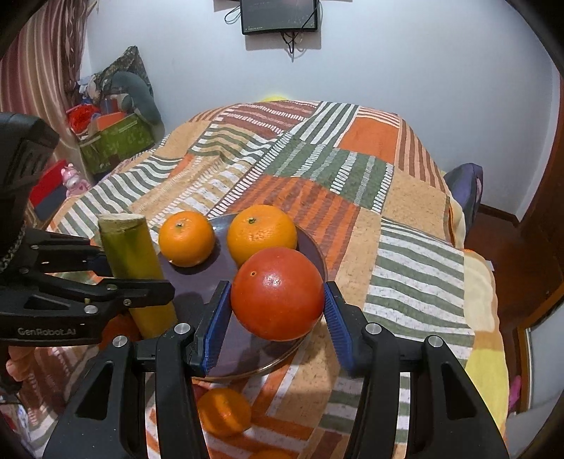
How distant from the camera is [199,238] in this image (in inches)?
8.26

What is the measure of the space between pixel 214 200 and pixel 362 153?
0.269 metres

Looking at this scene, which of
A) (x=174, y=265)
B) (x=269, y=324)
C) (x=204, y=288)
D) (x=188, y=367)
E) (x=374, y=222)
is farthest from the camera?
(x=374, y=222)

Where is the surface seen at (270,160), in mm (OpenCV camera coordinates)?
(-8, -127, 359)

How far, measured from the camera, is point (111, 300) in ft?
0.291

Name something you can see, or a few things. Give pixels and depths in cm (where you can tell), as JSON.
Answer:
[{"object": "dark screen", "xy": [280, 16]}, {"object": "red fruit", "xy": [276, 293], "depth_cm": 9.2}]

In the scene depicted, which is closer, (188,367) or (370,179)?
(188,367)

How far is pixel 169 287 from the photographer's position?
0.131 m

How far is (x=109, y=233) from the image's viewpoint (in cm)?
10.1

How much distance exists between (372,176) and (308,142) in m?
0.149

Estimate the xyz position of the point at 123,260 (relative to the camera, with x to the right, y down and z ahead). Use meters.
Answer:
(-0.093, 0.016, 0.109)

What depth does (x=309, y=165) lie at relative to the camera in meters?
0.342

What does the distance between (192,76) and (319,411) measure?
153.7cm

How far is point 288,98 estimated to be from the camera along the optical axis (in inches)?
41.29

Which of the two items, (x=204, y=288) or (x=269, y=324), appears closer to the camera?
(x=269, y=324)

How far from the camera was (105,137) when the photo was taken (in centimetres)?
94.7

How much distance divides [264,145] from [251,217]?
22.6cm

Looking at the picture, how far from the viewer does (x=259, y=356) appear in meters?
0.143
